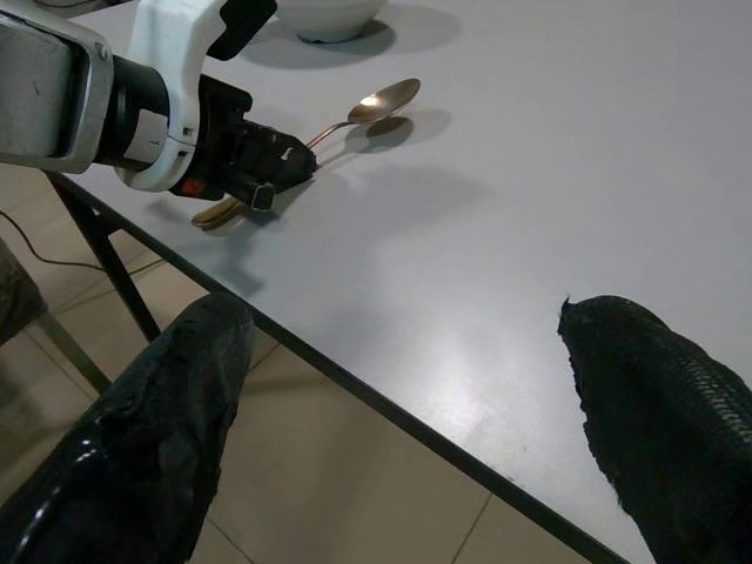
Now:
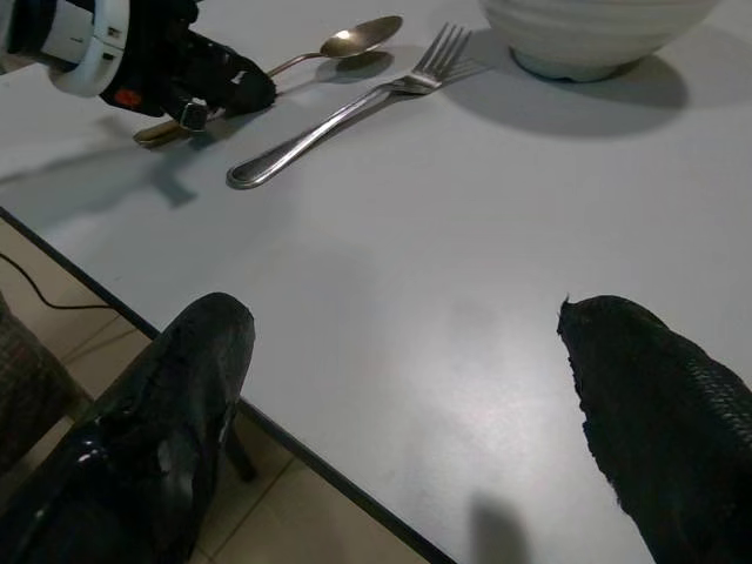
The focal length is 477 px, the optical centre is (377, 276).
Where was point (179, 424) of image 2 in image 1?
on the gripper
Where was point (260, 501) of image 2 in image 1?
hidden
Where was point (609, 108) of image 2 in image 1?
[325, 51]
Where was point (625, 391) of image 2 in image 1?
on the gripper
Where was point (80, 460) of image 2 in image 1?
on the gripper
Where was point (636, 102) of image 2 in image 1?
[345, 49]
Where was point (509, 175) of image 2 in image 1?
[236, 81]
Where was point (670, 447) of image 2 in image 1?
on the gripper
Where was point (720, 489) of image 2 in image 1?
on the gripper
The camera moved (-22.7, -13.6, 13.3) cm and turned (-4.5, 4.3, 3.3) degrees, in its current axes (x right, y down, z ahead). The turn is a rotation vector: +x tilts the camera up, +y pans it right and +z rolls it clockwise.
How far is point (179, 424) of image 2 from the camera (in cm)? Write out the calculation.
Same point in image 1: it moves with the camera, so can't triangulate
Depth ≈ 6.6 cm
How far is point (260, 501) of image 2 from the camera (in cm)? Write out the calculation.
Same point in image 1: hidden, so can't triangulate
Depth ≈ 84.0 cm
